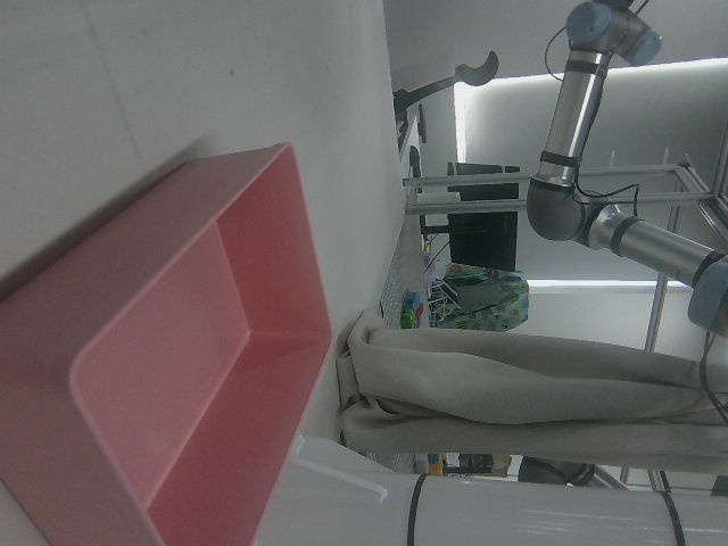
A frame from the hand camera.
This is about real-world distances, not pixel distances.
Question: What's the spatial distance between pixel (362, 189) and pixel (613, 237)? Tell me briefly.
Answer: The distance from pixel (362, 189) to pixel (613, 237) is 56.1 centimeters.

Question: What is the distance between the camera and pixel (381, 444)? Tell me briefly.
Answer: The camera's distance to pixel (381, 444) comes out to 94.6 centimeters.

Question: Say which is more distant from the camera: pixel (270, 60) or the basket near (171, 341). Answer in a sentence. If it isn't there, say "None".
Answer: Given pixel (270, 60) and the basket near (171, 341), the farther one from the lens is pixel (270, 60).

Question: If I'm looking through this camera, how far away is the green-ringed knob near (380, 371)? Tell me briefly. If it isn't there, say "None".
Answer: None

